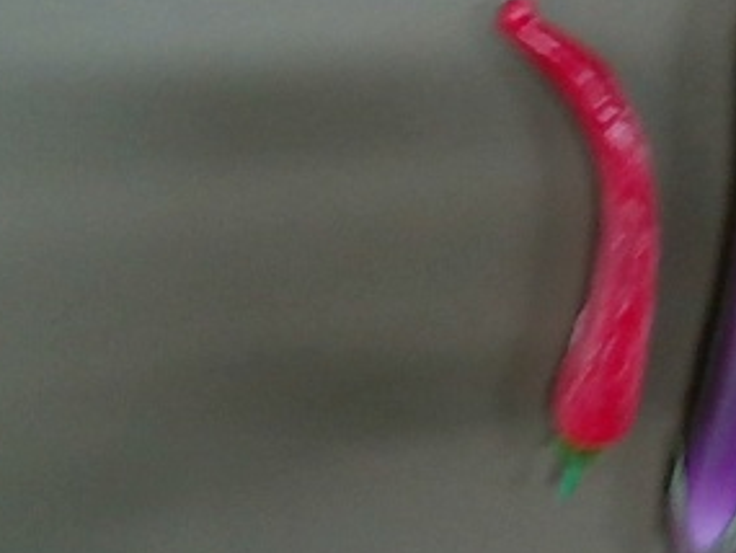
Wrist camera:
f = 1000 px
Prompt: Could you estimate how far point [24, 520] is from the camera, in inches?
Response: 14 in

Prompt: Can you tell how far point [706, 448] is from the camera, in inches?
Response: 14 in

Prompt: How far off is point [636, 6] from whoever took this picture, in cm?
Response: 33 cm

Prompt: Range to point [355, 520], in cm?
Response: 38 cm

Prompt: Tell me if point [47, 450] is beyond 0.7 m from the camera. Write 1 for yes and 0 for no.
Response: 0

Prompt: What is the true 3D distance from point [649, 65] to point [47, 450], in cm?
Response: 25 cm

